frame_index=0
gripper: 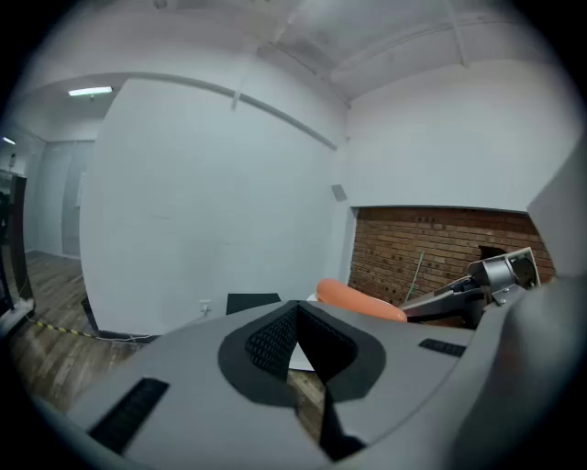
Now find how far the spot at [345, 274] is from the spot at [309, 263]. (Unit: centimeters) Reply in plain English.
The vector from the spot at [309, 263] to the spot at [345, 274] has a length of 54 cm.
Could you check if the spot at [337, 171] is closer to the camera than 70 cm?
no
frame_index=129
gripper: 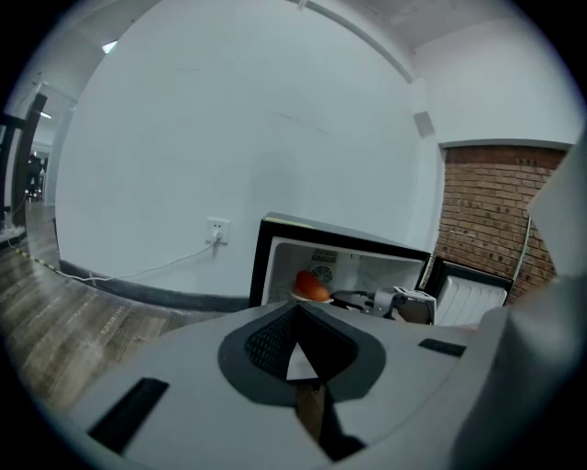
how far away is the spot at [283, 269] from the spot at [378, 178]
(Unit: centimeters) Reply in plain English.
The distance from the spot at [378, 178] to the spot at [283, 269] is 73 cm.
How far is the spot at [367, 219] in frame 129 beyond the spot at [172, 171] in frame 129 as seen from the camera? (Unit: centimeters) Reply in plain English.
From the viewpoint, the spot at [367, 219] in frame 129 is farther than the spot at [172, 171] in frame 129 by approximately 34 cm.
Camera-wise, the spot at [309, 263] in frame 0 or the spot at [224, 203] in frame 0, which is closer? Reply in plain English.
Of the spot at [224, 203] in frame 0 and the spot at [309, 263] in frame 0, the one nearer the lens is the spot at [224, 203] in frame 0.
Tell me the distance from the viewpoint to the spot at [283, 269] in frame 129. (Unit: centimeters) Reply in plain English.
The distance from the camera to the spot at [283, 269] in frame 129 is 42 cm.
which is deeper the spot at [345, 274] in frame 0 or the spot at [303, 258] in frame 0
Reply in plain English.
Checking the spot at [345, 274] in frame 0 against the spot at [303, 258] in frame 0, the farther from the camera turns out to be the spot at [345, 274] in frame 0.
